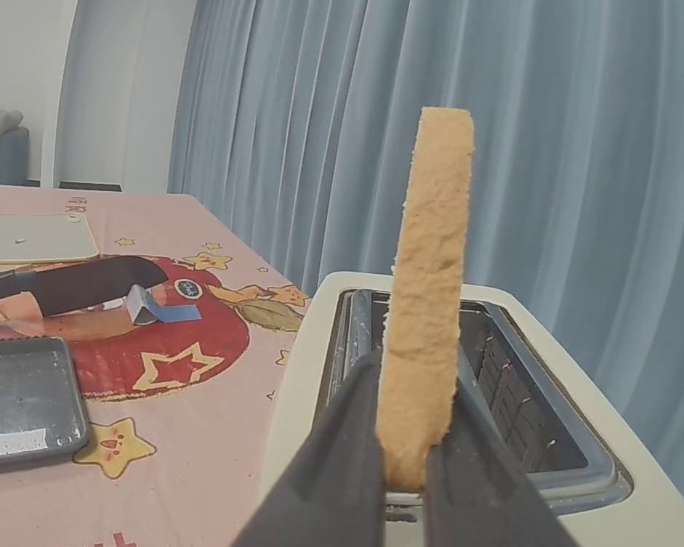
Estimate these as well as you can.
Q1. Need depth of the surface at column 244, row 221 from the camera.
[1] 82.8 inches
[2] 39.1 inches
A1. [1]

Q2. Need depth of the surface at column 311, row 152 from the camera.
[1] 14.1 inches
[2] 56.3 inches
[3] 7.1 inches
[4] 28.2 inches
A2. [2]

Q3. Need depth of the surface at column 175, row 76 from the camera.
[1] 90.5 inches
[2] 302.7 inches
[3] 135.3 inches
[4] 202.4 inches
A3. [3]

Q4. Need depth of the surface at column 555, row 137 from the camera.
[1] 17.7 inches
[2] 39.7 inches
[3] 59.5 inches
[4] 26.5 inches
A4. [4]

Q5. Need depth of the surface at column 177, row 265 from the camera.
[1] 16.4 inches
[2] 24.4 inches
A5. [2]

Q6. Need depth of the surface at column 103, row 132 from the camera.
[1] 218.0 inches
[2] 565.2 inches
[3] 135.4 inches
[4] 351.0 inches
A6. [3]

